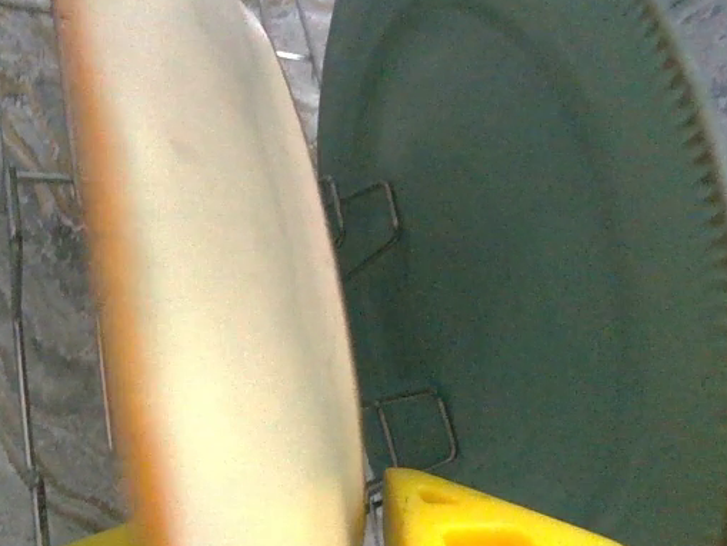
* **the point at (397, 476) camera range:** 3 inches
* **the point at (392, 7) camera range:** 6 inches
* **the point at (349, 87) camera range:** 8 inches
